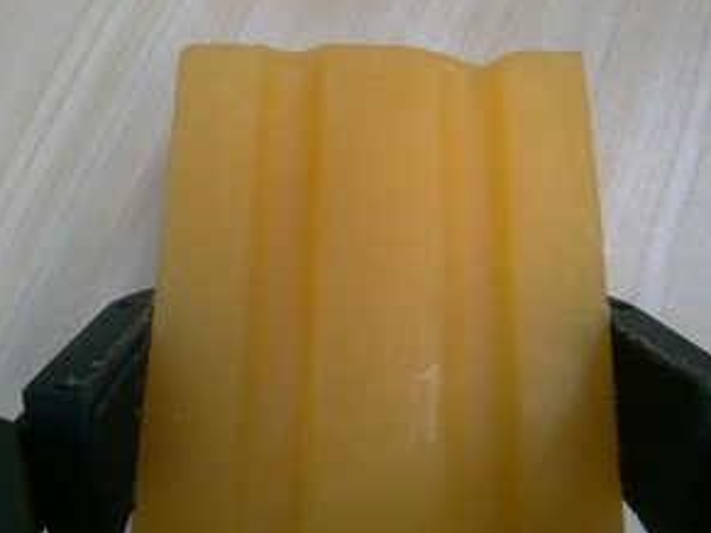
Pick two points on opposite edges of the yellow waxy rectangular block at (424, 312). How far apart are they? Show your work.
Real span ~ 6.3 cm
Edges: (155, 312), (607, 312)
Span in pixels = 607 - 155 = 452 px
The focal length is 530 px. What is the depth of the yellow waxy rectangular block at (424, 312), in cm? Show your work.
Distance = focal length * real span / span in pixels = 530 * 6.3 / 452 = 7.4 cm
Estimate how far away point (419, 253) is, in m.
0.074
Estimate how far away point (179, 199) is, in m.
0.078
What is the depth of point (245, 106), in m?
0.080
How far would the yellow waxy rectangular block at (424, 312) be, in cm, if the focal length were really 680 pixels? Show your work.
Distance = focal length * real span / span in pixels = 680 * 6.3 / 452 = 9.5 cm
